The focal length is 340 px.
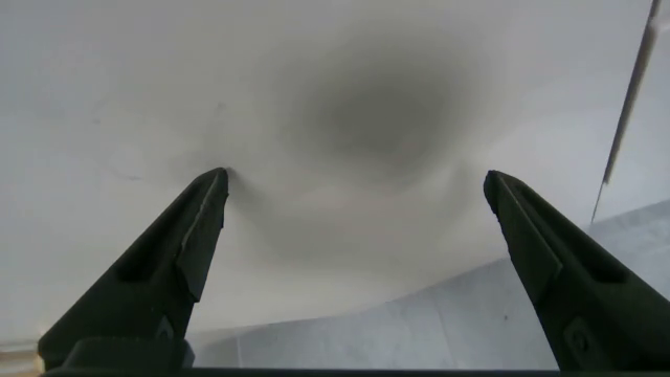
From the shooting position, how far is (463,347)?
0.658 meters

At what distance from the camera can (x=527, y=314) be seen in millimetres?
614

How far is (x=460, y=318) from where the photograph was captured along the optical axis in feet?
2.208

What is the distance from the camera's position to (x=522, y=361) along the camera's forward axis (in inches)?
23.56

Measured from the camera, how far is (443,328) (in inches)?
27.04
